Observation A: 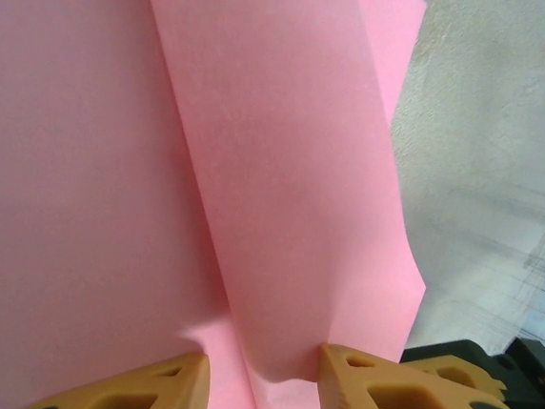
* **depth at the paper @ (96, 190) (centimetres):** 5.9
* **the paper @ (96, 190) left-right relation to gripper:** left
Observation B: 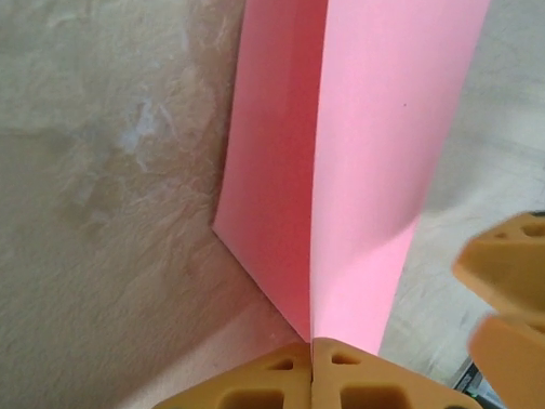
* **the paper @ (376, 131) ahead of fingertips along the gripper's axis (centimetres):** 4.7
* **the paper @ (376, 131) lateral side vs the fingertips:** right
